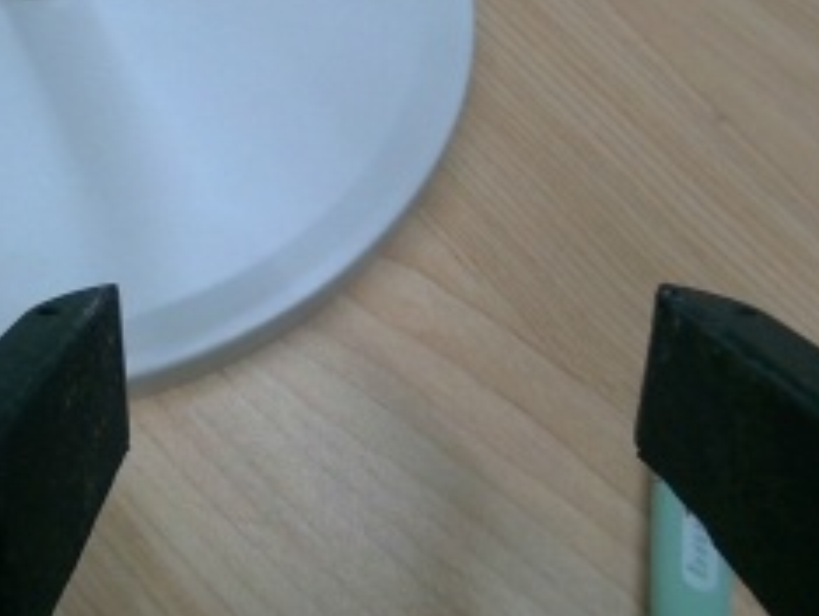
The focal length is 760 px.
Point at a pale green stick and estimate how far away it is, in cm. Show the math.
Location: (687, 607)
Edges: (649, 591), (729, 591)
Size in pixels = 729 - 649 = 80 px
Actual size ≈ 1.5 cm
Distance = focal length · actual size / size in pixels = 760 · 1.5 / 80 = 14.2 cm
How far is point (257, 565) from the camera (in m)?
0.138
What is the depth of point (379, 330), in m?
0.159
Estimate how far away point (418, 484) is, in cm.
14.7
